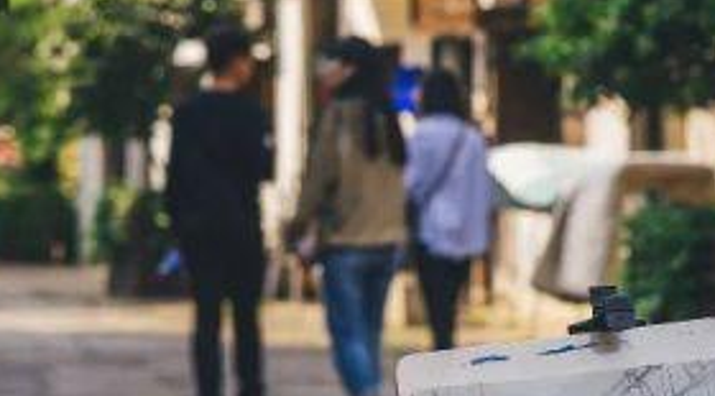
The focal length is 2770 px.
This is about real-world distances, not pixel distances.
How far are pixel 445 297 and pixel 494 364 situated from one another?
965cm

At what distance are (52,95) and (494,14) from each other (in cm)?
937

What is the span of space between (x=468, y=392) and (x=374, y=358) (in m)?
8.02

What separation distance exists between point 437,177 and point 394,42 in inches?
420

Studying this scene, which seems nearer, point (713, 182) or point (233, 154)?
point (233, 154)

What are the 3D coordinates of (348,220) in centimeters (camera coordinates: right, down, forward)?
(-3, 9, 1073)

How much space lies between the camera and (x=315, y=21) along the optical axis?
2403cm

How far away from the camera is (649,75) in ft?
42.5

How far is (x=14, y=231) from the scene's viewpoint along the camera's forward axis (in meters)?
30.7

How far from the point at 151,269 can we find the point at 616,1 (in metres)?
11.1

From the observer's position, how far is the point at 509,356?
2.76 meters

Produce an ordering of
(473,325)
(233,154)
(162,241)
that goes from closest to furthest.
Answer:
1. (233,154)
2. (473,325)
3. (162,241)

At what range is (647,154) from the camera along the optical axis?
60.8 ft

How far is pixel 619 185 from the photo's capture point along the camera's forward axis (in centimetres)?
1651

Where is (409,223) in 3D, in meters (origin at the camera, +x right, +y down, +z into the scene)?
(0.24, 0.11, 12.45)

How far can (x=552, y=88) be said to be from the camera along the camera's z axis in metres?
21.0

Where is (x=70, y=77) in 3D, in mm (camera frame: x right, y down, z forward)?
(-2414, -1009, 23318)

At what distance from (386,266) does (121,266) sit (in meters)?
12.9

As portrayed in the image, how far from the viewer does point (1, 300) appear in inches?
933

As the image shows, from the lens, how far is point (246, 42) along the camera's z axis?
1155cm

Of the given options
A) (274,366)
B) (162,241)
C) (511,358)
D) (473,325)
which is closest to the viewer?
(511,358)

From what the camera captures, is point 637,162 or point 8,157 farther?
point 8,157

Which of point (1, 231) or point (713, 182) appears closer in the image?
point (713, 182)
